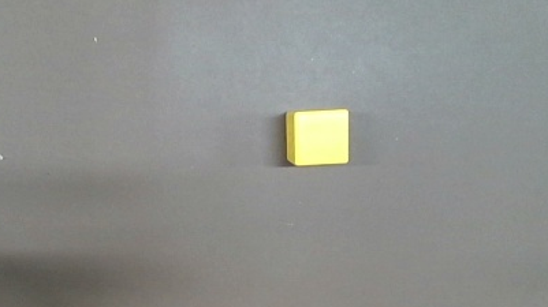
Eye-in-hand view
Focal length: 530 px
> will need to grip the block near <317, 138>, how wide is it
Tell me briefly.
The estimated width of the block near <317, 138> is 2.3 inches.
